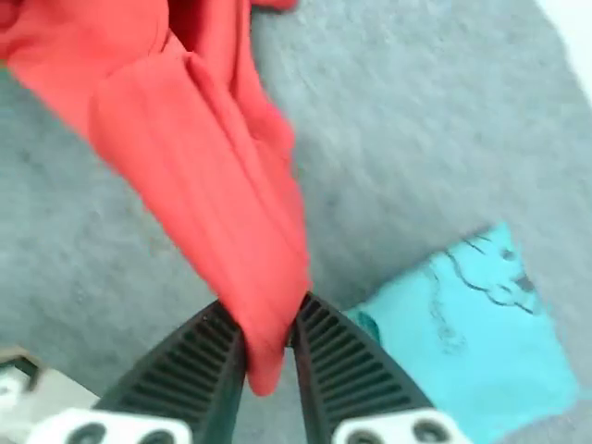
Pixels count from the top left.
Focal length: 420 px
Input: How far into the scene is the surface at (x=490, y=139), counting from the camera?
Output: Around 38.4 centimeters
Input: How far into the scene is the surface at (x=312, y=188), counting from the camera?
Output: Around 31.3 centimeters
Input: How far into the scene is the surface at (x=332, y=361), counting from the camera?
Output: Around 9.8 centimeters
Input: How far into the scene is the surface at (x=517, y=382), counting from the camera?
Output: Around 32.2 centimeters
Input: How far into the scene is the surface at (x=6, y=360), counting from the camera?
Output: Around 23.8 centimeters
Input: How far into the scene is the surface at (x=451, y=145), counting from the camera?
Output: Around 36.6 centimeters
